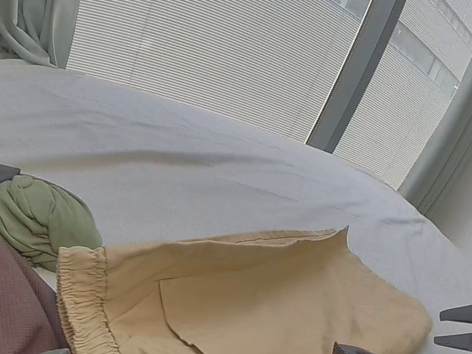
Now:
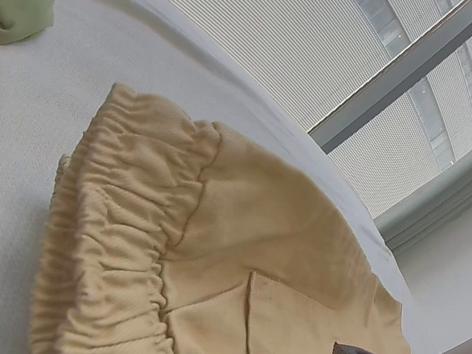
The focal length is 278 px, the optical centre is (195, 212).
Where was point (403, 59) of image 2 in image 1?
[371, 15]
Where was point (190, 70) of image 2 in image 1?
[196, 172]
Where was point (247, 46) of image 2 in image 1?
[227, 78]
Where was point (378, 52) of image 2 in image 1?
[343, 17]
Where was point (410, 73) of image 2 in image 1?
[384, 25]
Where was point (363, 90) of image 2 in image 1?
[347, 62]
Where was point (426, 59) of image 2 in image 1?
[388, 7]
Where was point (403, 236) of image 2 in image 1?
[446, 173]
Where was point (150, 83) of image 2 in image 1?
[177, 222]
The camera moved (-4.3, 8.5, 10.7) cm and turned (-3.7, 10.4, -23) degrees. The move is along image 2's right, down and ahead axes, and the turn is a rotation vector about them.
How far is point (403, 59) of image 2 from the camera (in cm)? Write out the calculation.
Match in image 1: (371, 15)
Lens distortion: too large to triangulate
Depth by eye ≈ 105.3 cm
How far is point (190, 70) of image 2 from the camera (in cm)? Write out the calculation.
Match in image 1: (196, 172)
Lens distortion: too large to triangulate
Depth by eye ≈ 35.6 cm
